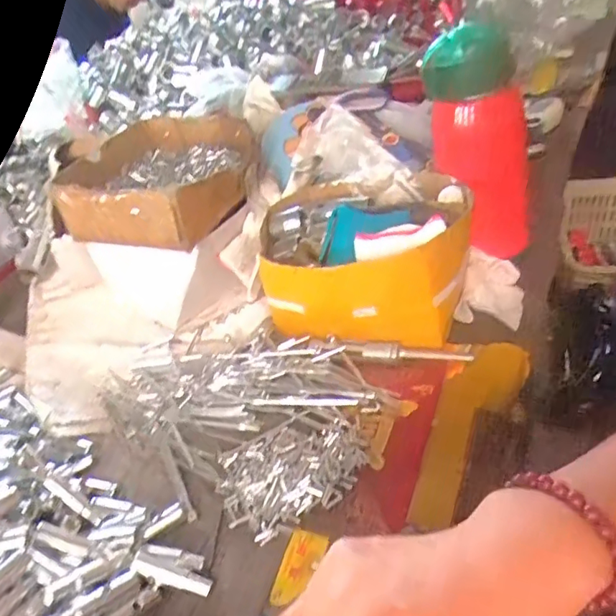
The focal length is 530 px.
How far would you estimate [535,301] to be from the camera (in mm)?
885

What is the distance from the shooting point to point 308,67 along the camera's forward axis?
79.4 centimetres

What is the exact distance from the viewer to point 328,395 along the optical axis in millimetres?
415

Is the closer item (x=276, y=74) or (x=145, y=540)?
(x=145, y=540)

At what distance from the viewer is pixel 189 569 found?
322 mm

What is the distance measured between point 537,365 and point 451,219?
21.97 inches

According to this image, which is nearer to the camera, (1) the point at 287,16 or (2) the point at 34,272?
(2) the point at 34,272

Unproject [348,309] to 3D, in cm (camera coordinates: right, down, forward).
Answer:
(3.3, 0.1, 42.5)

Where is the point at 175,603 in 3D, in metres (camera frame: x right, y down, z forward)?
(-0.078, 0.175, 0.313)

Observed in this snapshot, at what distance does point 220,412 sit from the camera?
430mm

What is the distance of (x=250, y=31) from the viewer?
811 millimetres

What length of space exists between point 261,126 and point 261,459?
0.424 metres

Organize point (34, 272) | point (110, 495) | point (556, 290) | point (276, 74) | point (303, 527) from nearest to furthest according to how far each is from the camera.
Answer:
point (303, 527) < point (110, 495) < point (34, 272) < point (276, 74) < point (556, 290)

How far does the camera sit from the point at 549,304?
883 millimetres

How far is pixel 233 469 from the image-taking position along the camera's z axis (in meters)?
0.383

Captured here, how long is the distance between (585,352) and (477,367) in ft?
1.919

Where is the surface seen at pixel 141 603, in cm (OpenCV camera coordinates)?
(-9.8, 17.3, 31.1)

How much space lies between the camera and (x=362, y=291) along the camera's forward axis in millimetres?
408

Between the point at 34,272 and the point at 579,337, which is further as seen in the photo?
the point at 579,337

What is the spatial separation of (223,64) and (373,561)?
756mm

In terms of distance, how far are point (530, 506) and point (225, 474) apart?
0.214 m

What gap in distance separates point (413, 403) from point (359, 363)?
6.0 cm

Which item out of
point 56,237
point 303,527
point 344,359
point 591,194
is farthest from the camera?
point 591,194
